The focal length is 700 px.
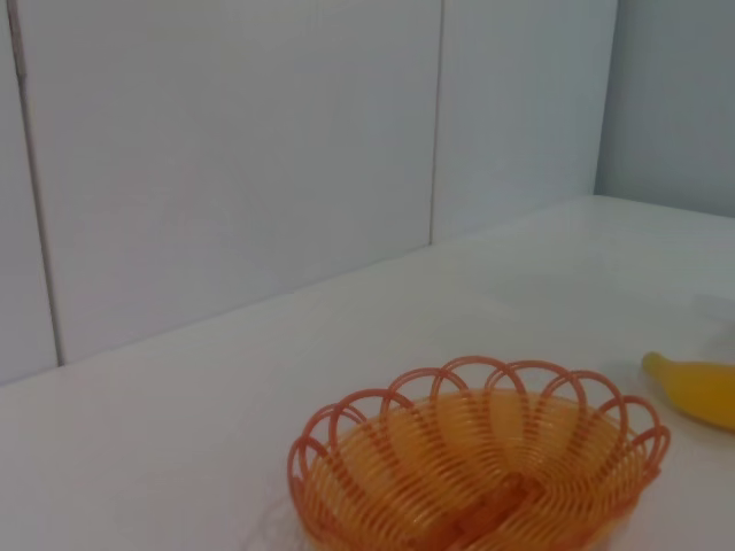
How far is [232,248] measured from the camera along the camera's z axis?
0.527 meters

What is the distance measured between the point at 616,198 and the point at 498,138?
0.906ft

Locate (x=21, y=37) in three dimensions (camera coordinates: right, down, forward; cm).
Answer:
(-18.1, -12.9, 37.7)

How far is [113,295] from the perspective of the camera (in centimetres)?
46.8

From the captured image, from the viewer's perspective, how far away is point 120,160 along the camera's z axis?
17.32 inches

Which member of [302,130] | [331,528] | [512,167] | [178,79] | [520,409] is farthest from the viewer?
[512,167]

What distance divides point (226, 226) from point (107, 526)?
0.812 feet

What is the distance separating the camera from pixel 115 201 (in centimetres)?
44.7

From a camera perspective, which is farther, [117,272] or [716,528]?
[117,272]

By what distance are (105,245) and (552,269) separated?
400mm

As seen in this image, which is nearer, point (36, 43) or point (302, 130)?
point (36, 43)

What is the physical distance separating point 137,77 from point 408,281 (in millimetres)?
289

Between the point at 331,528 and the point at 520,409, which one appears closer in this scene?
the point at 331,528

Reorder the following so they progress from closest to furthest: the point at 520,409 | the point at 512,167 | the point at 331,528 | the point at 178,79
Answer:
the point at 331,528, the point at 520,409, the point at 178,79, the point at 512,167

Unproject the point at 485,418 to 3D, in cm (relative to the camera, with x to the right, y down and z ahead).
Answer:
(6.6, 7.4, 37.1)

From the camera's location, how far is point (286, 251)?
568mm

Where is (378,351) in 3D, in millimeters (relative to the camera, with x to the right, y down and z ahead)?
(13, 51, 489)

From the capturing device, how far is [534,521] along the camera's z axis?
1.032 ft

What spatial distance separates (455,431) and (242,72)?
283mm

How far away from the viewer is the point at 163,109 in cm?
44.9

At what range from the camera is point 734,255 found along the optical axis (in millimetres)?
699

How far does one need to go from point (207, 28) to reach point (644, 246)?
49.4 centimetres

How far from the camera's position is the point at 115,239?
0.456 meters
